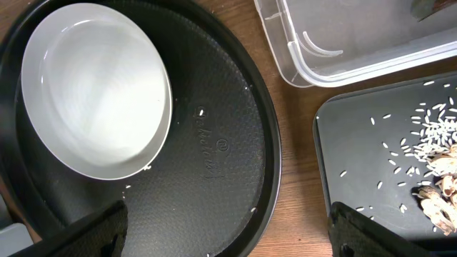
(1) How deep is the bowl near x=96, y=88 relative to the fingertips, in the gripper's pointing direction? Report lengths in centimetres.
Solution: 18.7
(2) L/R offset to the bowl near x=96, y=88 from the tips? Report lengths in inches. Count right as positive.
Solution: -6.0
